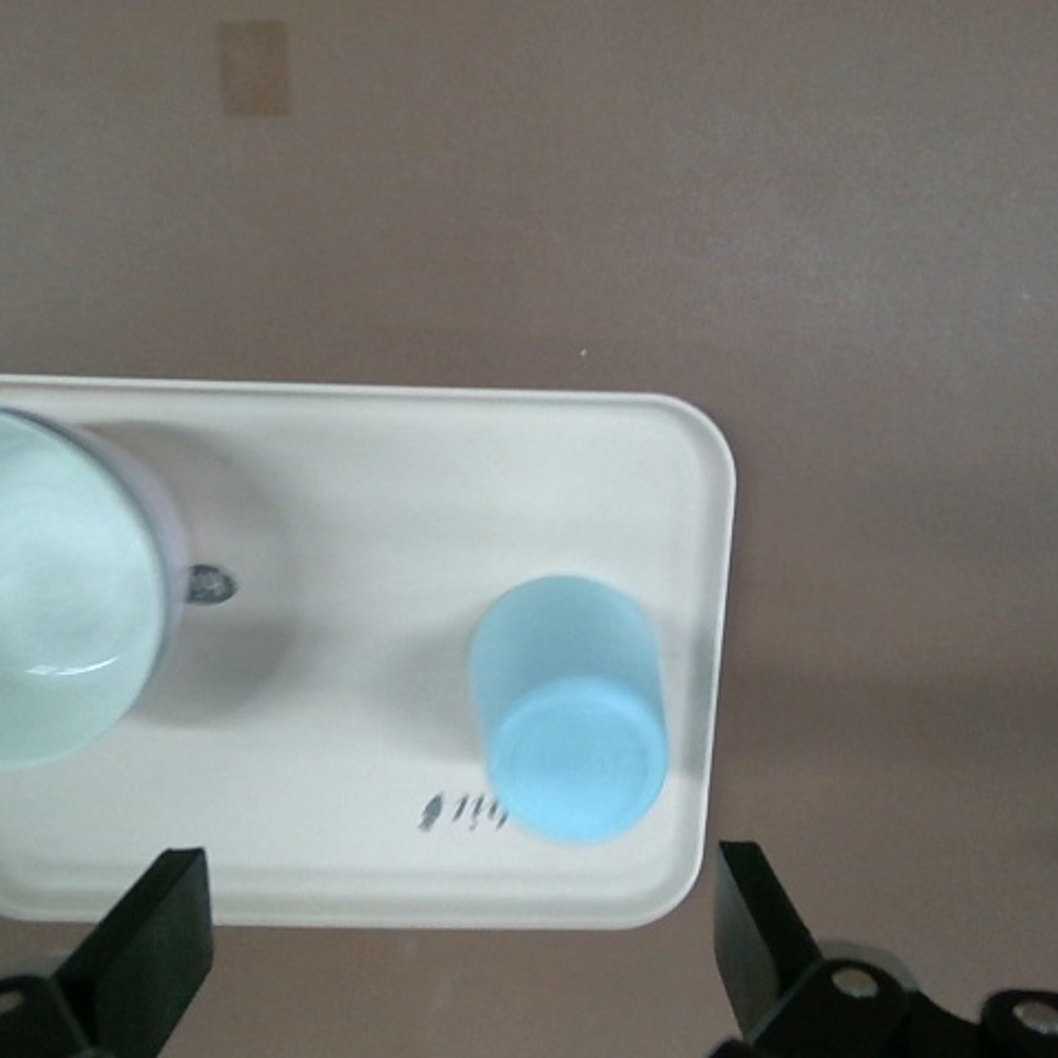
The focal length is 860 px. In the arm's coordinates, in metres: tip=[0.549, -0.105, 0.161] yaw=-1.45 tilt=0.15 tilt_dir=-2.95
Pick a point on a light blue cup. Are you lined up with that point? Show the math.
Light blue cup: at (565, 671)
Where the gripper would land: (488, 593)
Error right in the picture ≈ 0.026 m
Error up in the picture ≈ -0.004 m
Picture right, in the arm's axes = (cos(yaw), sin(yaw)) = (cos(-1.45), sin(-1.45)) = (0.121, -0.993)
Picture up, in the arm's axes = (-sin(yaw), cos(yaw)) = (0.993, 0.121)
Move = error right × picture right + error up × picture up = 0.026 × (0.121, -0.993) + (-0.004) × (0.993, 0.121) = (-0.001, -0.026) m
Goal = tip + move = (0.549, -0.105) + (-0.001, -0.026) = (0.548, -0.131) m
Length of the move = √((-0.001)² + (-0.026)²) = 0.026 m
Lined up (within 0.02 m)? 0.026 ≥ 0.02, so no
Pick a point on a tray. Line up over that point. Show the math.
Tray: at (300, 739)
Where the gripper would land: (488, 593)
Error right in the picture ≈ -0.077 m
Error up in the picture ≈ -0.059 m
Picture right, in the arm's axes = (cos(yaw), sin(yaw)) = (cos(-1.45), sin(-1.45)) = (0.121, -0.993)
Picture up, in the arm's axes = (-sin(yaw), cos(yaw)) = (0.993, 0.121)
Move = error right × picture right + error up × picture up = -0.077 × (0.121, -0.993) + (-0.059) × (0.993, 0.121) = (-0.068, 0.069) m
Goal = tip + move = (0.549, -0.105) + (-0.068, 0.069) = (0.481, -0.036) m
Length of the move = √((-0.068)² + 0.069²) = 0.097 m
Lined up before the move (within 0.02 m)? 0.097 ≥ 0.02, so no
